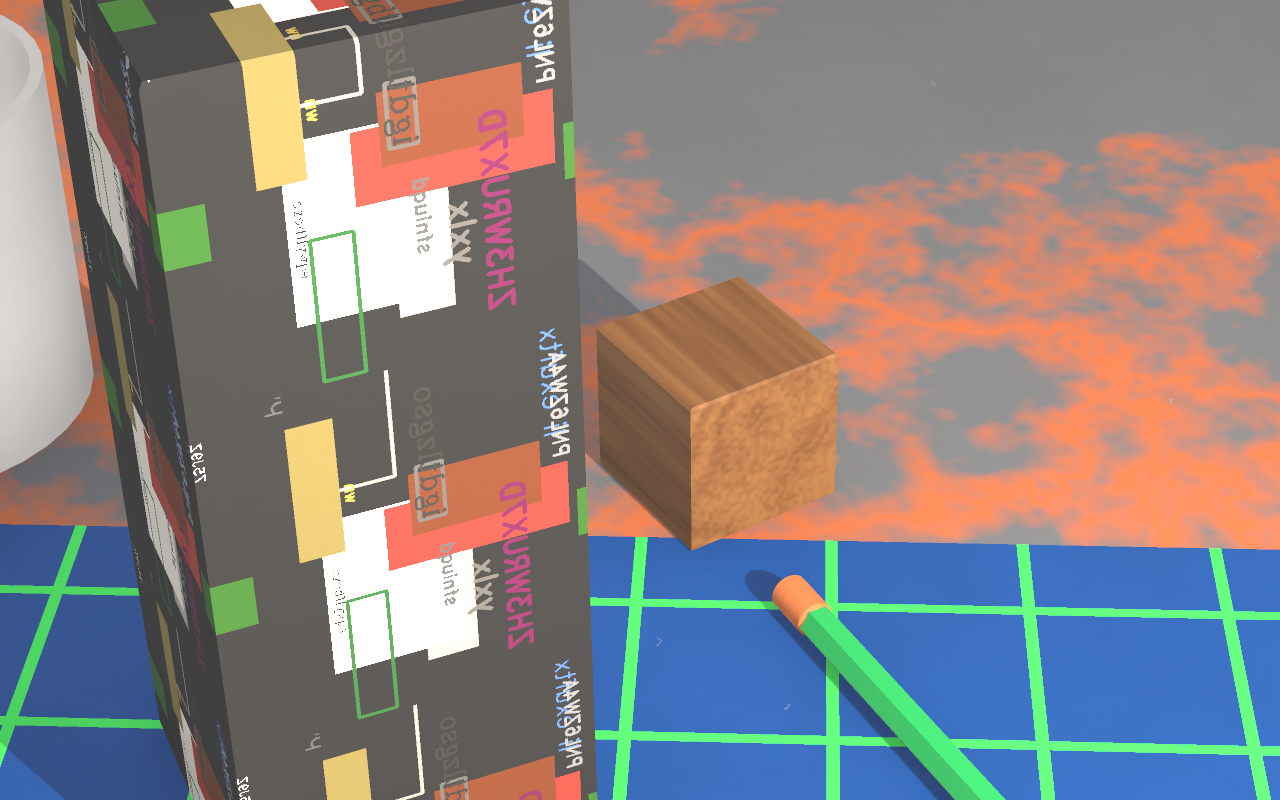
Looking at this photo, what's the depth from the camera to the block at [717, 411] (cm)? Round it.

59 cm.

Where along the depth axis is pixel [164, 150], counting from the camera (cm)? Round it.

40 cm.

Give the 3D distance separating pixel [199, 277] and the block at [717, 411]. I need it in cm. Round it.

19 cm.

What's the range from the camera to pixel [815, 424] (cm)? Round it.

61 cm.

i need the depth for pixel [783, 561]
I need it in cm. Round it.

61 cm.

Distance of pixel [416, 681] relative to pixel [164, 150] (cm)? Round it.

12 cm.

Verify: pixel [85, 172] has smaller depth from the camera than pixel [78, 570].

Yes.

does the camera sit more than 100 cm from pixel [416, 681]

No.

